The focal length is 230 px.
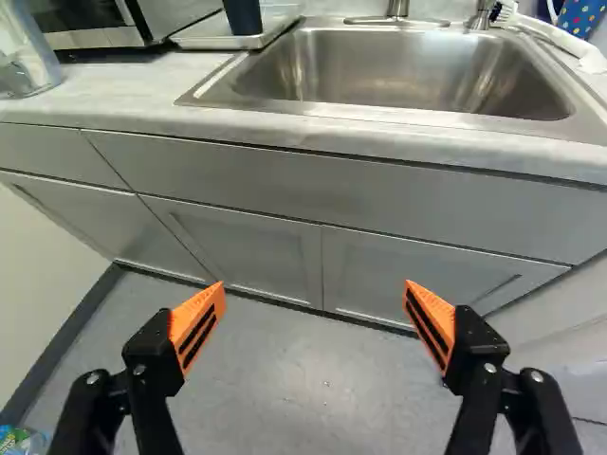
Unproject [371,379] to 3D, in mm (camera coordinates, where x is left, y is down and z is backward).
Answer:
(-234, 558, -888)

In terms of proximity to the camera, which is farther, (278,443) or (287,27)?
(278,443)

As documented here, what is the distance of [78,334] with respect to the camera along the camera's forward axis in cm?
102.4

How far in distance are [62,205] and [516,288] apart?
4.261ft

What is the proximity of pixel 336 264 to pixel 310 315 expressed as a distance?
1.736 ft

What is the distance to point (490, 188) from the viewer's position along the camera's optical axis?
30.4 cm

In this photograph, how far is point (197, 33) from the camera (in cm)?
50.2

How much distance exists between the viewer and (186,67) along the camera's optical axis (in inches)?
17.71

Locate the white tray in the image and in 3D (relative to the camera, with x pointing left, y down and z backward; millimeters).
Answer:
(223,41), at (188, -420, -476)

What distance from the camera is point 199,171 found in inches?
16.45

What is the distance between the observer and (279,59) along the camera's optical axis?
21.83 inches

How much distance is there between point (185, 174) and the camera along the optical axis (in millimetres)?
437

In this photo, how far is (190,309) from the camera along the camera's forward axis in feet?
0.465

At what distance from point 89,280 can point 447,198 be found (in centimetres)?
149.5

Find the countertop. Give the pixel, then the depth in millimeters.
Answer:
(124, 89), 407 millimeters

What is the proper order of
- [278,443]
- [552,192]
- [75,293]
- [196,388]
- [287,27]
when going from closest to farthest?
[552,192]
[287,27]
[278,443]
[196,388]
[75,293]

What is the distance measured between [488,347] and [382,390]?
95.2cm

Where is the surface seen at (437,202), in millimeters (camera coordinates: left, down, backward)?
(-193, -54, -347)

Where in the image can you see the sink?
[399,67]

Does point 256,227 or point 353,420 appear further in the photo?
point 353,420
